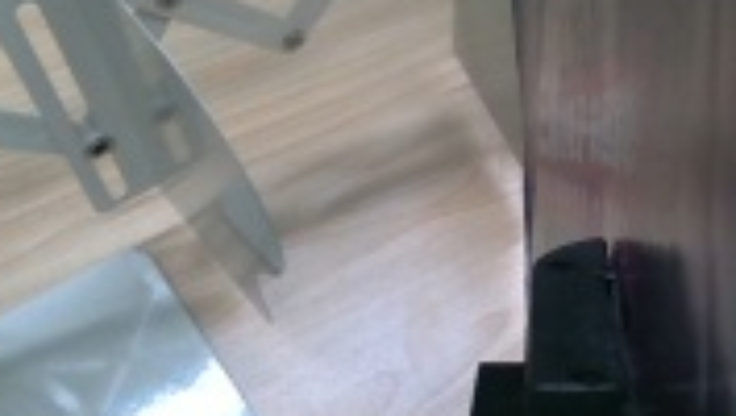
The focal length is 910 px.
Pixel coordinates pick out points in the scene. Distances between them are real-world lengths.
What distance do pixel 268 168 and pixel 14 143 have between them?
0.345 feet

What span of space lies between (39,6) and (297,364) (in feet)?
0.49

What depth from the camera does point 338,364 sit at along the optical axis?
1.138 ft

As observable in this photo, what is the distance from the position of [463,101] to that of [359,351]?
0.12m

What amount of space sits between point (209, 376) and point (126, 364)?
0.03 meters

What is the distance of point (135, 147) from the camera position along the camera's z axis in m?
0.34

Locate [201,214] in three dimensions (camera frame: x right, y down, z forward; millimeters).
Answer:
(-56, 3, 333)

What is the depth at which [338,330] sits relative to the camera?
35.3 centimetres

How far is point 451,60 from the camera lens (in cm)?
41.7

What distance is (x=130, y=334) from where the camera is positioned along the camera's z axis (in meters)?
0.35

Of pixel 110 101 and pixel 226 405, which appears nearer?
pixel 110 101

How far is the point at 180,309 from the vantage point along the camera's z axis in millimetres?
359

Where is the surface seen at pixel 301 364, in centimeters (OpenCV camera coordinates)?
(-2.4, 5.9, 34.8)

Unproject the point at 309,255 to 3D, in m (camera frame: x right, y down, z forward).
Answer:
(-0.021, 0.019, 0.370)

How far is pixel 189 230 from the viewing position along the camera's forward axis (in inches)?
14.84

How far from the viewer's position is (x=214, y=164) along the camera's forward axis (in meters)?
0.25

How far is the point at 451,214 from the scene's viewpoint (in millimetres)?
377

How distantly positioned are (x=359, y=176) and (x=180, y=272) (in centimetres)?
8.0

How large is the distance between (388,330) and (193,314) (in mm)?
73
